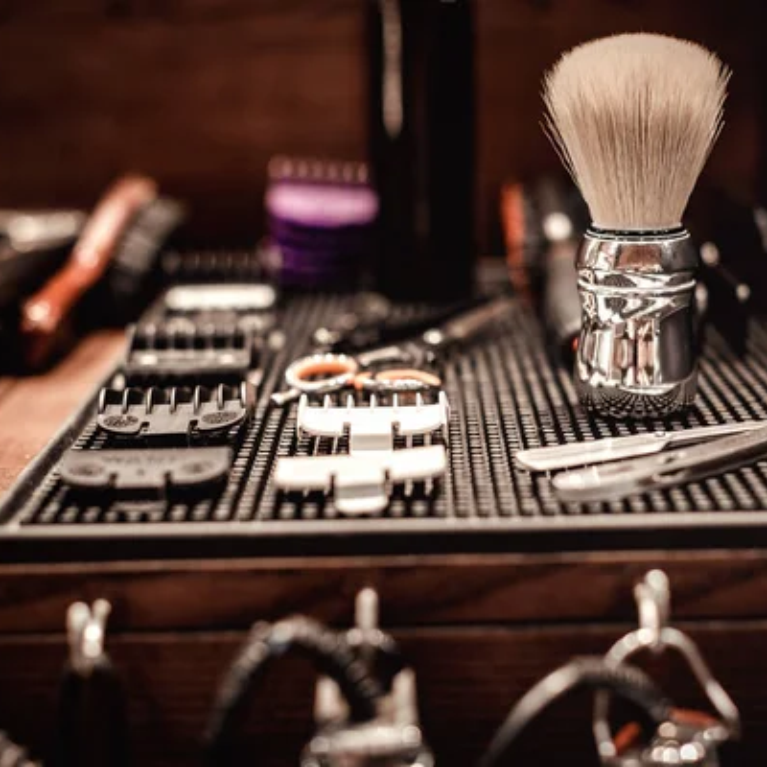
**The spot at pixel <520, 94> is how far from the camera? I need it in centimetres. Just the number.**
86.3

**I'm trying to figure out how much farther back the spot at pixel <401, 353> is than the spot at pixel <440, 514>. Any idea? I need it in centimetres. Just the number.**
13.0

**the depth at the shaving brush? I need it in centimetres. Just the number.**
59.2

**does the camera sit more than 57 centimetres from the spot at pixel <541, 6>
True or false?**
true

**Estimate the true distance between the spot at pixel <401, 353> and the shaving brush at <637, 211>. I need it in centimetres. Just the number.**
11.3

